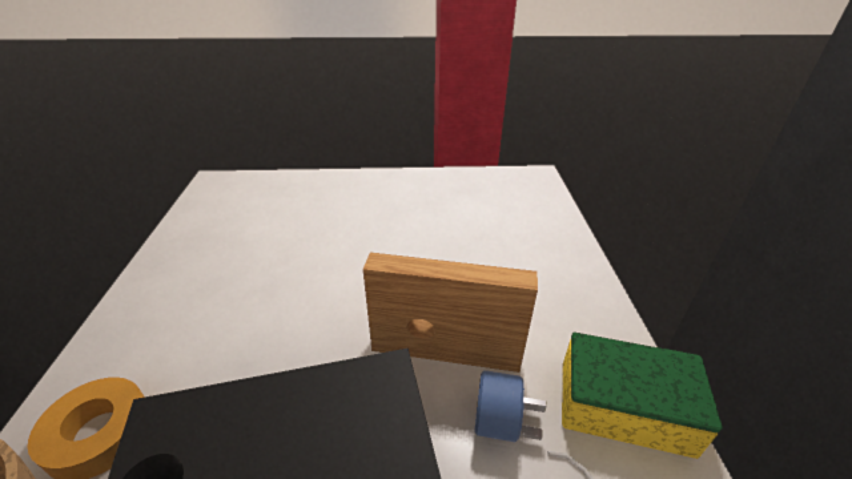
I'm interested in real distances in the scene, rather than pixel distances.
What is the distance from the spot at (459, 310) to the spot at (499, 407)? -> around 0.07 meters
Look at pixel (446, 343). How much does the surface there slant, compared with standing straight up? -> around 0°
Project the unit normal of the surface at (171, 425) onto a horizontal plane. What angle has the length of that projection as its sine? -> around 0°
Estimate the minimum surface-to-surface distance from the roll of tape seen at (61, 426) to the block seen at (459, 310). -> around 0.17 meters
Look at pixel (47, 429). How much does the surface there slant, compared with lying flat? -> around 0°
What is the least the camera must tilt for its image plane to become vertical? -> around 38°
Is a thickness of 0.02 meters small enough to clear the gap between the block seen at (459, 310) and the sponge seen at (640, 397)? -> yep
